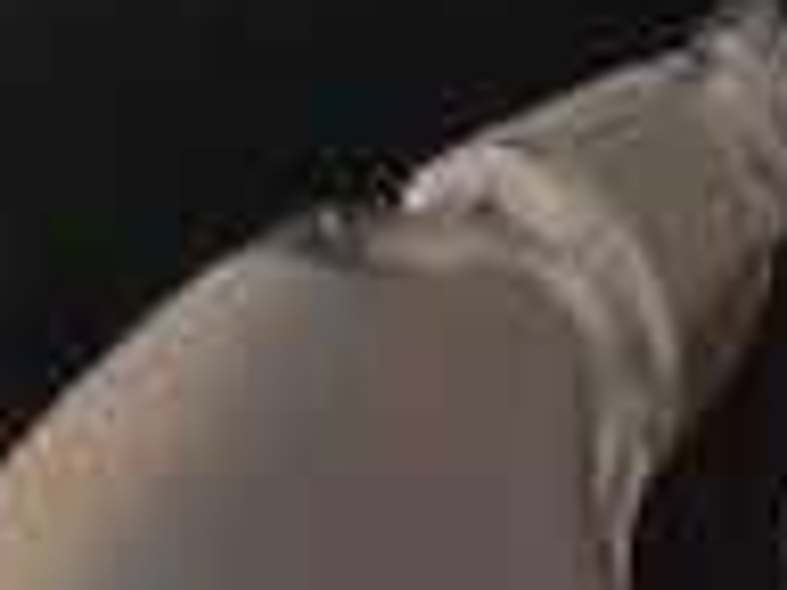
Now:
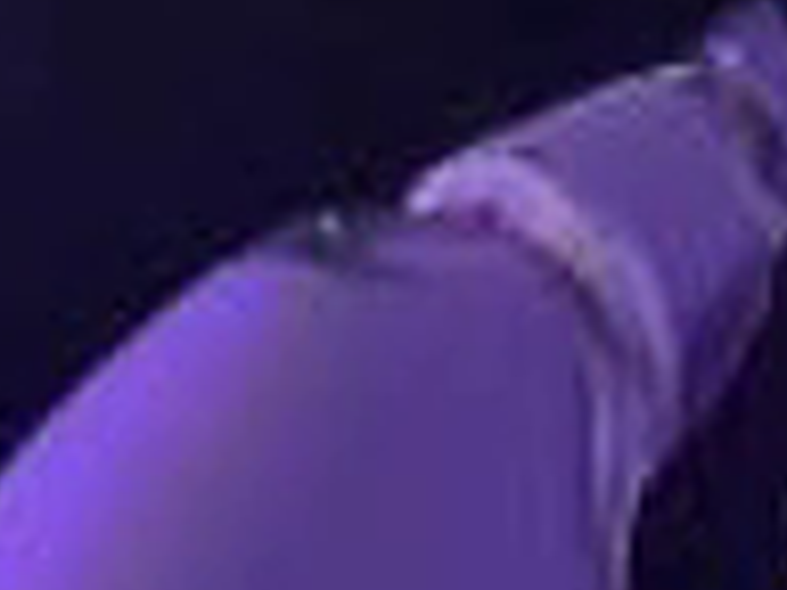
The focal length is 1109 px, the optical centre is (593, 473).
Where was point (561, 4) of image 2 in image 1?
out of view
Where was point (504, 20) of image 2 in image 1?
out of view
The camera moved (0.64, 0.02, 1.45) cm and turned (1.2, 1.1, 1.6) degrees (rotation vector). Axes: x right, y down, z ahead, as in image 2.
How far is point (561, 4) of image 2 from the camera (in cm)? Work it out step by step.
Same point in image 1: out of view, so can't triangulate
Estimated depth ~ 81.1 cm
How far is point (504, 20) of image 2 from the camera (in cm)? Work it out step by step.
Same point in image 1: out of view, so can't triangulate
Estimated depth ~ 81.9 cm
